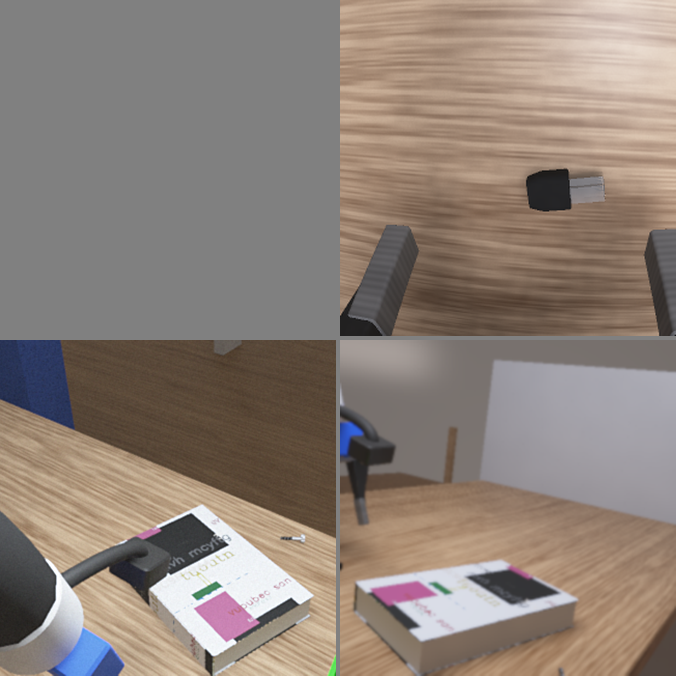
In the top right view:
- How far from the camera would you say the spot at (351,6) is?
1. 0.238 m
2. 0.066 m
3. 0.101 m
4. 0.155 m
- 4
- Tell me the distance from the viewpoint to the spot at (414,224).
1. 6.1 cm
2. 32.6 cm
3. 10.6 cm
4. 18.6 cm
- 4
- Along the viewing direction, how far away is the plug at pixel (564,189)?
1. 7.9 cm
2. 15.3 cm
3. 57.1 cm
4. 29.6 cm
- 2
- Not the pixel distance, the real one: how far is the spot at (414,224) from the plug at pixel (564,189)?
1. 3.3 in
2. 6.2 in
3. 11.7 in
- 1
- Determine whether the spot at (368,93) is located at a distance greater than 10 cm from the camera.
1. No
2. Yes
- 2
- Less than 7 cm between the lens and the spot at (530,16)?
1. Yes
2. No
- 2
